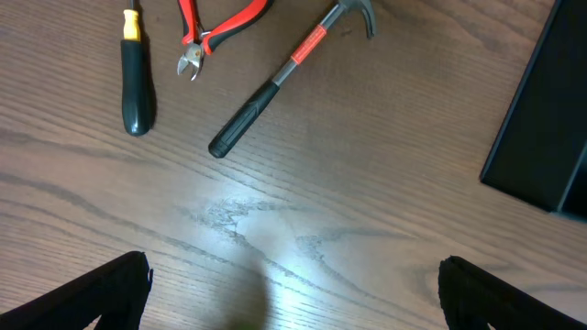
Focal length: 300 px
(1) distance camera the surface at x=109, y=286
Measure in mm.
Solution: Around 76 millimeters.
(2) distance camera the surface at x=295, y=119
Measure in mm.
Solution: Around 264 millimeters.
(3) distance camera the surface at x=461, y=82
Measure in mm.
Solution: Around 260 millimeters.
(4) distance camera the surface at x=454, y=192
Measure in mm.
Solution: Around 280 millimeters.
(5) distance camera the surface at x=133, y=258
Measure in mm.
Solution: Around 88 millimeters.
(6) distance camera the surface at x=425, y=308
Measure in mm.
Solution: Around 305 millimeters.
